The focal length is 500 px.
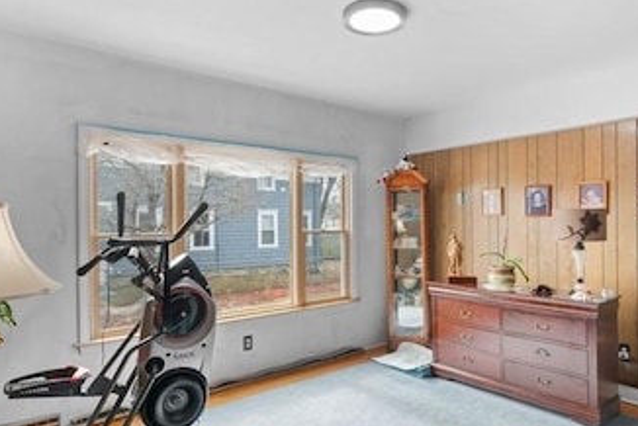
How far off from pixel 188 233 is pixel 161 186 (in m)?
0.40

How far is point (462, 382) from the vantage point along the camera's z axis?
3.95 meters

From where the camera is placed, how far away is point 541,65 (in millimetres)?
3758

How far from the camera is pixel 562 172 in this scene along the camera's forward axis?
405 centimetres

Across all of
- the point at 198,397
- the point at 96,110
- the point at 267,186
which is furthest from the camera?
the point at 267,186

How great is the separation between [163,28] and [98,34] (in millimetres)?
440

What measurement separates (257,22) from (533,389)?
309cm

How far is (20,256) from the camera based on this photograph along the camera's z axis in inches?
56.2

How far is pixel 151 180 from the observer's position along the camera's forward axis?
3.93 m

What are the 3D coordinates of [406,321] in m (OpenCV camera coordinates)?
(0.94, 1.15, 5.13)

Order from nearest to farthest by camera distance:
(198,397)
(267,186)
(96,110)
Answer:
(198,397) → (96,110) → (267,186)

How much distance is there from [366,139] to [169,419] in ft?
10.8

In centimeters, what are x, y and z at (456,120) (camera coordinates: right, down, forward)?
(141, -92, 500)

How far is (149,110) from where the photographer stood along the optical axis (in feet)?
12.8

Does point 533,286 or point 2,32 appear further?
point 533,286

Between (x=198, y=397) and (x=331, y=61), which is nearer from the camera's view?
(x=198, y=397)

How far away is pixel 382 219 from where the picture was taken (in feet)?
17.5

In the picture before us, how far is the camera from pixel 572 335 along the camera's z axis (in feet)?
10.5

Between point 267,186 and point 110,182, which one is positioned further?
point 267,186

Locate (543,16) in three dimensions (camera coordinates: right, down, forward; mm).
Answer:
(1330, -1143, 2921)

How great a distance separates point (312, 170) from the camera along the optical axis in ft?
15.8

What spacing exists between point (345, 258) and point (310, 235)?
0.50 metres

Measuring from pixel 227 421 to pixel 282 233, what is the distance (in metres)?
1.79
